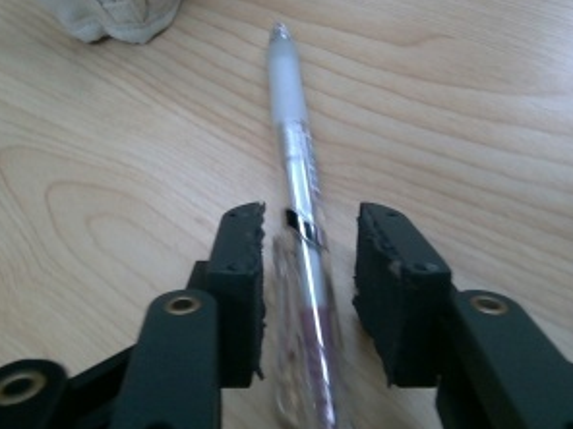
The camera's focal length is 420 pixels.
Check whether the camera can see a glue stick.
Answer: No.
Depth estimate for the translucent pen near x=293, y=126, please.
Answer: About 13.2 centimetres.
